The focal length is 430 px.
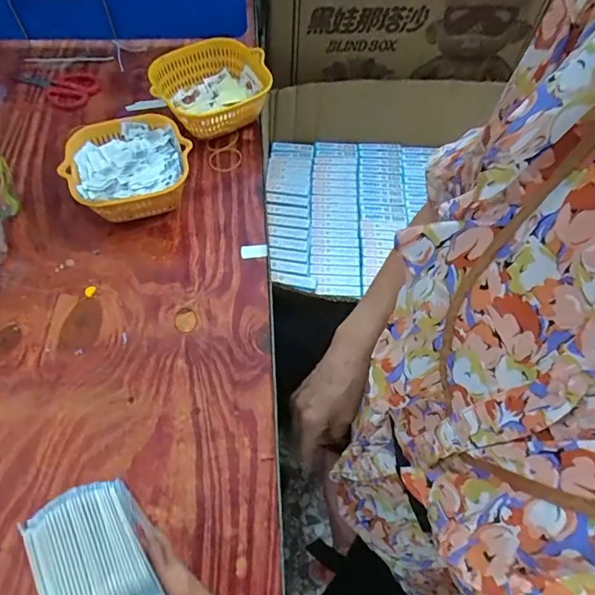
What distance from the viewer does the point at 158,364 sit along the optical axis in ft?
1.47

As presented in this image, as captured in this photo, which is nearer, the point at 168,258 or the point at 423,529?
the point at 423,529

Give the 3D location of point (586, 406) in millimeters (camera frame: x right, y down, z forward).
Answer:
(127, 48, 196)

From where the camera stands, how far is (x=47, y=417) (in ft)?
1.36

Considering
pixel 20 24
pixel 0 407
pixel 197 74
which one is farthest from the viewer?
pixel 20 24

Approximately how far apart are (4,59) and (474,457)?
83.3 centimetres

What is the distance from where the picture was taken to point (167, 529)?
1.219 feet

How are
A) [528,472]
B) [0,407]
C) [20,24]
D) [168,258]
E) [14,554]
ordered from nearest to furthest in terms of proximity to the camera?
[528,472], [14,554], [0,407], [168,258], [20,24]

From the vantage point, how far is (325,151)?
930 mm

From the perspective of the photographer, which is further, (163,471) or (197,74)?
(197,74)

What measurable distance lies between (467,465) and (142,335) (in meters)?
0.34

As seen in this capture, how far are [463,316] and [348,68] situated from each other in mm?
752

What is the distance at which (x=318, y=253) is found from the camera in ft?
2.63

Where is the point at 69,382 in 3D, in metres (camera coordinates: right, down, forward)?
(-0.234, 0.087, 0.432)

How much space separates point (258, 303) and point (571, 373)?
33.4 cm

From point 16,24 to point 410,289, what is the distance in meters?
0.84

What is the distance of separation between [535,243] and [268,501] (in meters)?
0.31

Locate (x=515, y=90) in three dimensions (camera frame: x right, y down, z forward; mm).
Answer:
(147, -140, 303)

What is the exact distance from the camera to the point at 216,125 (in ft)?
1.90

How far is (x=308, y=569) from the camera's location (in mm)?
902

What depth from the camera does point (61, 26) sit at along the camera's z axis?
2.419ft

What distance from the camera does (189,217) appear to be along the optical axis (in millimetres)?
545
